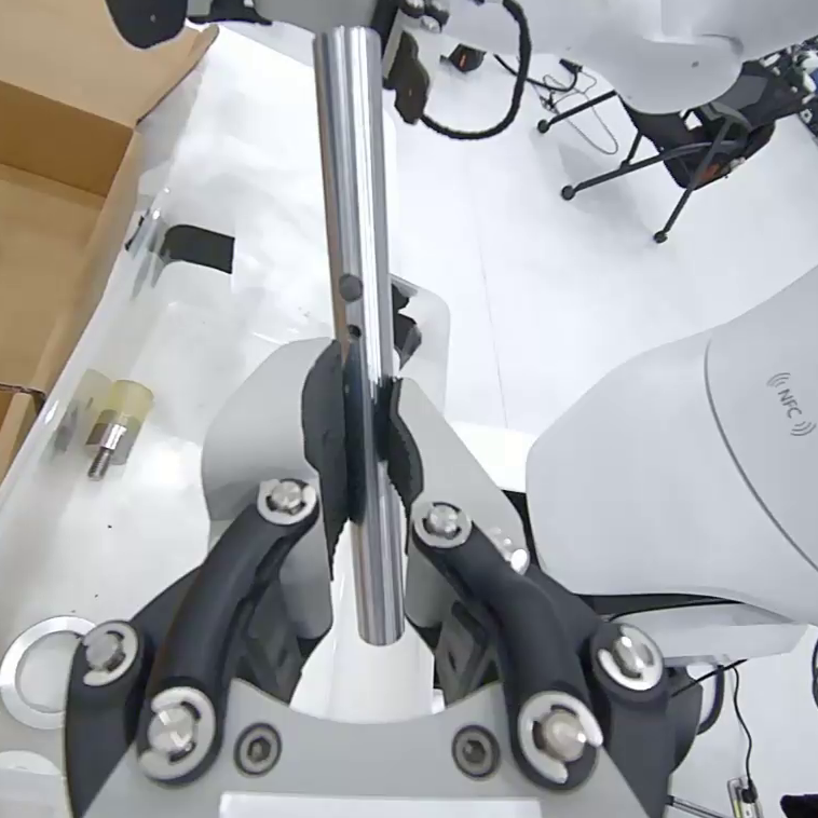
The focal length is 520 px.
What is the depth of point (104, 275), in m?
0.317
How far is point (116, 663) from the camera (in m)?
0.071
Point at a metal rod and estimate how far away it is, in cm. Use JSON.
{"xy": [343, 53], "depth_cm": 10.8}
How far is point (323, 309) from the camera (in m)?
0.435
